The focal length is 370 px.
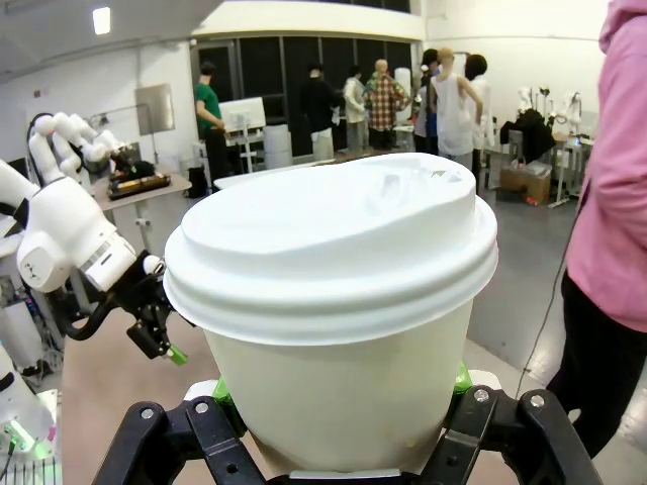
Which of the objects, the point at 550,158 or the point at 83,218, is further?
the point at 550,158

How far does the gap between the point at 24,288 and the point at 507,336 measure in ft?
9.69

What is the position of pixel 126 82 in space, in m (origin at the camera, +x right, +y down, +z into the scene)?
(-3.222, -2.748, 4.987)

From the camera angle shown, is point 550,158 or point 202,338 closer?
point 202,338

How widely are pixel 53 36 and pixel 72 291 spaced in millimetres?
3429

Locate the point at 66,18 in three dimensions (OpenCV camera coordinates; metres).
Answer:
(-2.770, -2.492, 2.659)

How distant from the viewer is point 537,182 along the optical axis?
3.91 meters

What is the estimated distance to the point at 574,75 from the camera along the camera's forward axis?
4.34 metres

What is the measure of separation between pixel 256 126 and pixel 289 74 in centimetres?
169.5

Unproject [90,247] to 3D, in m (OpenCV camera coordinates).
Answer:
(-0.326, -0.004, 0.444)

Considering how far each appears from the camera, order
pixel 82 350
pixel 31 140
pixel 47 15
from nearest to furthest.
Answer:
pixel 82 350
pixel 31 140
pixel 47 15

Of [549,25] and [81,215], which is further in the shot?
[549,25]

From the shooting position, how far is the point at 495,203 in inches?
157.81

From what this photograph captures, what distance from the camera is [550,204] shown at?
12.511 ft

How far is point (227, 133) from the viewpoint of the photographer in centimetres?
498.0

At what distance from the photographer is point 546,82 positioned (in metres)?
4.83

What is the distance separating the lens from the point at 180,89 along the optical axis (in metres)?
5.46

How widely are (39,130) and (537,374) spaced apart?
292.7 cm

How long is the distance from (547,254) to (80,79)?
6738 mm

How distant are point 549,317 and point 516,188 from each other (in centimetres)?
277.3

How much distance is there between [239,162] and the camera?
16.403 ft

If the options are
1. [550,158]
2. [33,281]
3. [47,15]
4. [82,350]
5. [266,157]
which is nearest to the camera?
[33,281]

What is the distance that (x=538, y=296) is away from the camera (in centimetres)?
220.4
